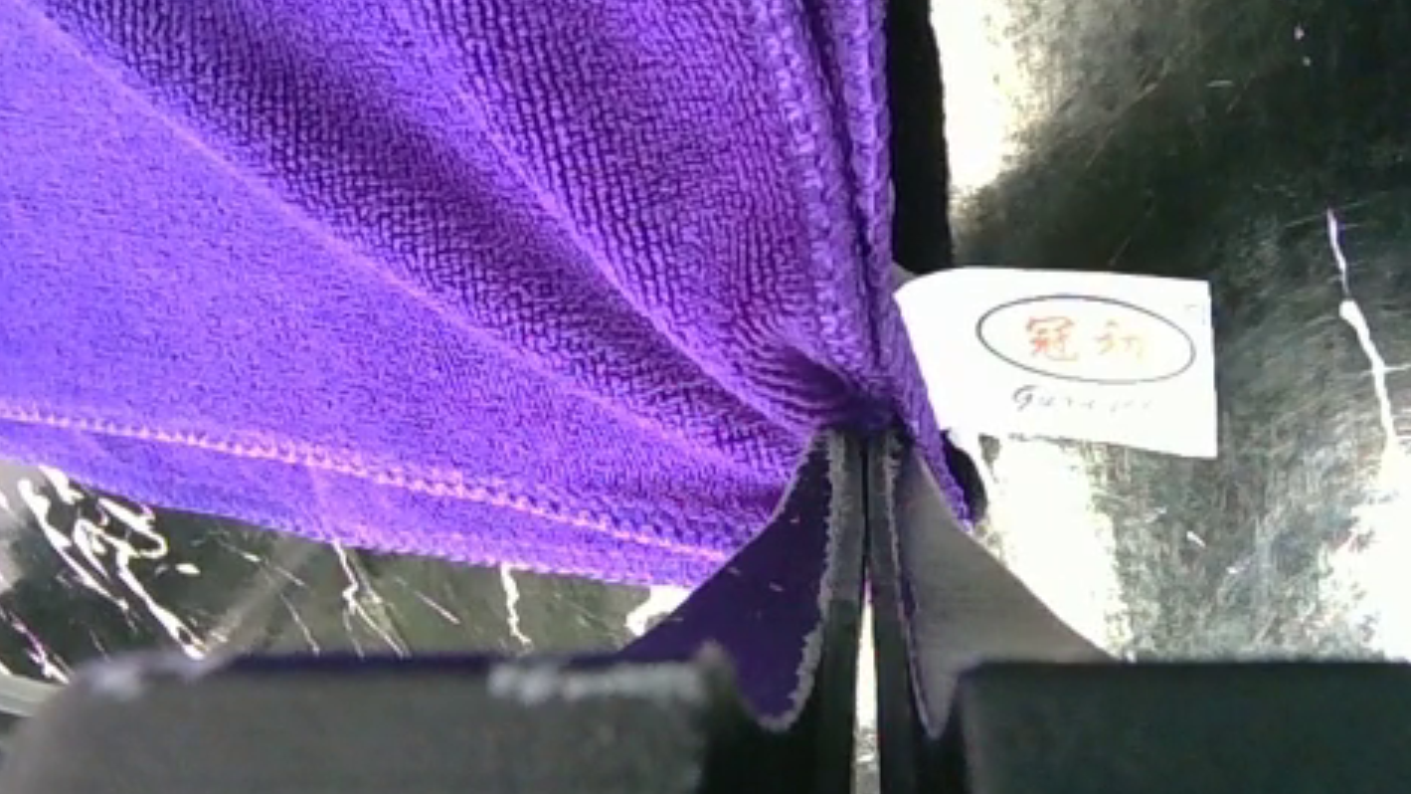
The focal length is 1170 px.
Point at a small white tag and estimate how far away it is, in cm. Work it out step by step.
Location: (1030, 353)
Edge pixels: (916, 348), (1213, 369)
Size in the image = √((1213 − 916)² + (369 − 348)²) = 298 px
True size ≈ 3.5 cm
Distance from the camera = focal length × true size / size in the image = 1170 × 3.5 / 298 = 13.7 cm
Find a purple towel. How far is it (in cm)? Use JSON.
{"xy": [401, 120], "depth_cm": 15.1}
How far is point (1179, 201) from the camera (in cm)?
11.8
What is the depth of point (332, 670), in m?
0.034
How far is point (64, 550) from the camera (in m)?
0.276
